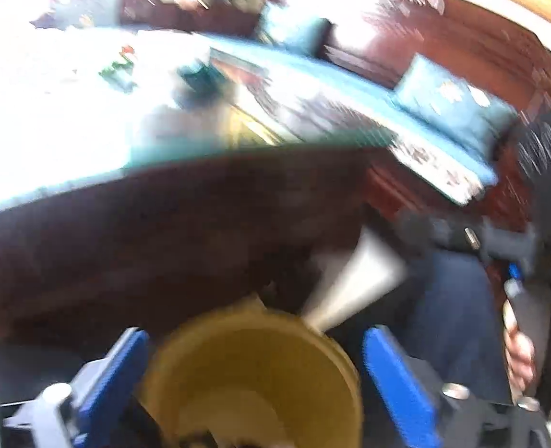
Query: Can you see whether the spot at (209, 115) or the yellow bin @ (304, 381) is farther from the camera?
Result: The yellow bin @ (304, 381) is farther.
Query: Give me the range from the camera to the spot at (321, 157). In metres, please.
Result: It's about 0.349 m away.
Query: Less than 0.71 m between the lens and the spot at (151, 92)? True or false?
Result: true
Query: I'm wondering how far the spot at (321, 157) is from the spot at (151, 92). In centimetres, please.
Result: About 22.3 cm.
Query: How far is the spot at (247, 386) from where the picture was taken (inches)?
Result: Maybe 20.7 in.
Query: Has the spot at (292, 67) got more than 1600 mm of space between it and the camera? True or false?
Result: false
